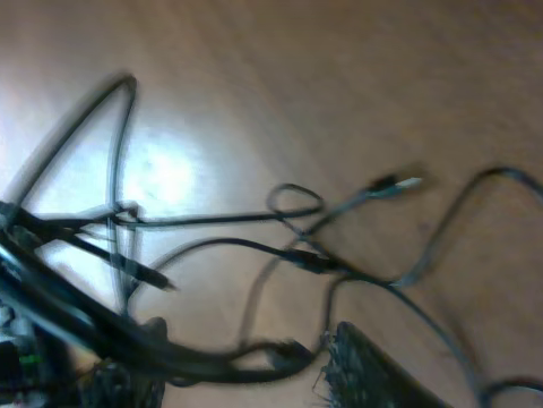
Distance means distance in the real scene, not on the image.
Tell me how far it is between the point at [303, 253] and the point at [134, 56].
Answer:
11.3 inches
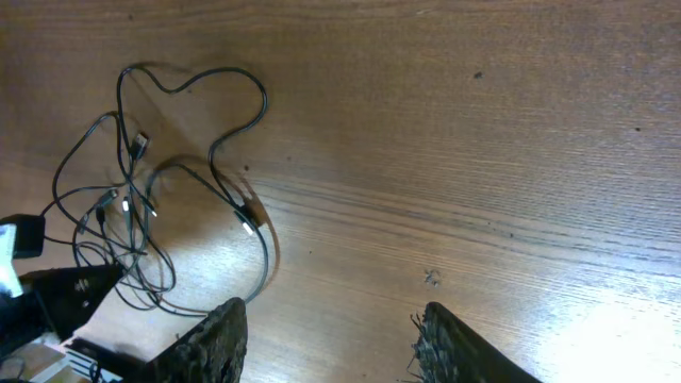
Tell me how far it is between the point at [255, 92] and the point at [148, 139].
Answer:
6.2 inches
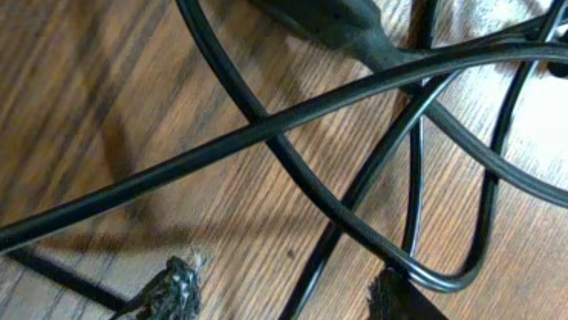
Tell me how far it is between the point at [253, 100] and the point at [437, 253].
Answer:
3.2 inches
